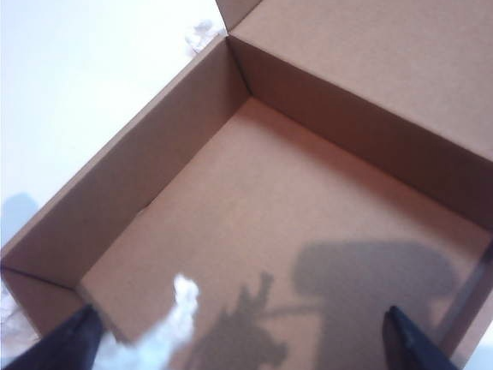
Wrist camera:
The box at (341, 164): left or right of the hand?
[a] right
[b] left
Answer:
[a]
how much further forward from the gripper tips to the box
[a] 12 in
[b] 3 in
[c] 6 in
[d] 1 in
Answer:
[c]
